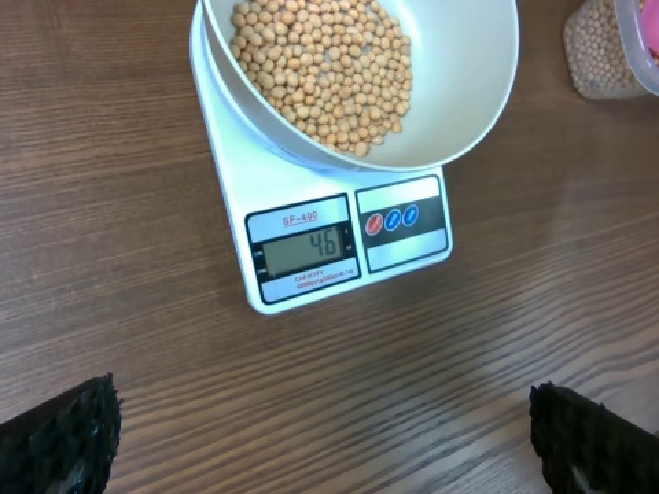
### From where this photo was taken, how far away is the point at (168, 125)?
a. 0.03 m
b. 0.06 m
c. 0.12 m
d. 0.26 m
d. 0.26 m

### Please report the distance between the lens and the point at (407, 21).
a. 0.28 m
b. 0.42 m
a. 0.28 m

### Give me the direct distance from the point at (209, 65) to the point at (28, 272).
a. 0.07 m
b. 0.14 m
b. 0.14 m

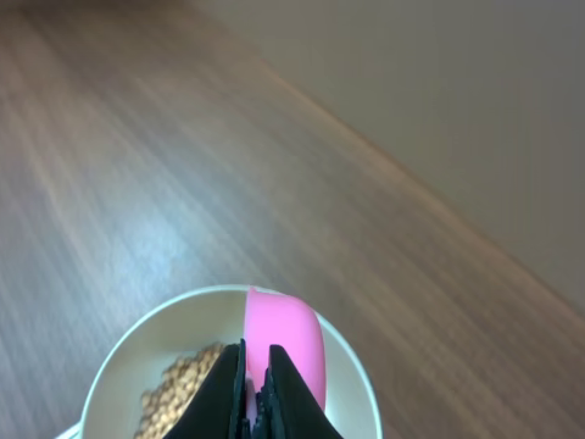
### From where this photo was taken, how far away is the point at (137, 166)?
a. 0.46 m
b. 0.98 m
a. 0.46 m

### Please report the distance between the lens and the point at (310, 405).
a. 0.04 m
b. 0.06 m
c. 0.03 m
b. 0.06 m

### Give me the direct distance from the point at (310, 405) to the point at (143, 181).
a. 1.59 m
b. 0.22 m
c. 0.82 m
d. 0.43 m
d. 0.43 m

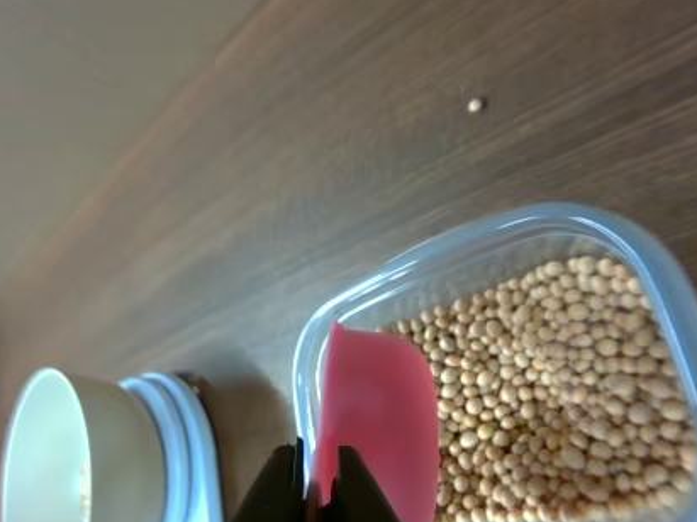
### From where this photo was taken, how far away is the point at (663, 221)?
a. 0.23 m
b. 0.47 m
a. 0.23 m

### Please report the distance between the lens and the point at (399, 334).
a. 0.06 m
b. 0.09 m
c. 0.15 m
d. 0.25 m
d. 0.25 m

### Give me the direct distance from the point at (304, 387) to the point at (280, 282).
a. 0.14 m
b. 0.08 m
a. 0.14 m

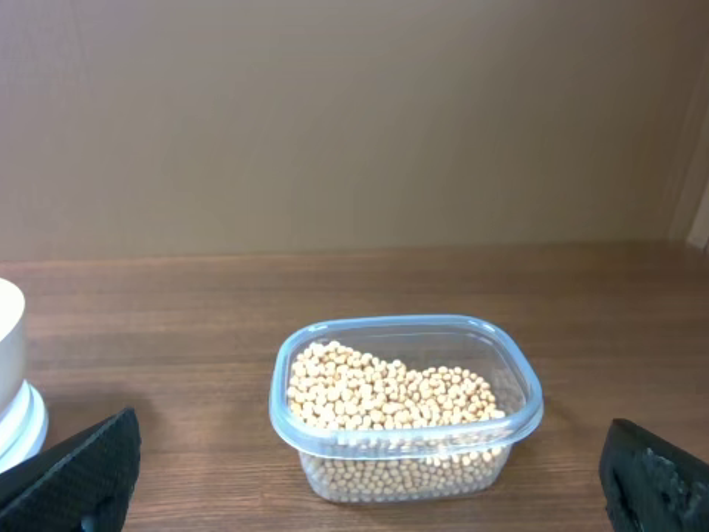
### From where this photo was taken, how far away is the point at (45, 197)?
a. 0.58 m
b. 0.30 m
a. 0.58 m

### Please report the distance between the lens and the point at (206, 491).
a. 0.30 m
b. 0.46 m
a. 0.30 m

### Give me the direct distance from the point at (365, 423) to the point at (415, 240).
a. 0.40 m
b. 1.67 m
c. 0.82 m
a. 0.40 m

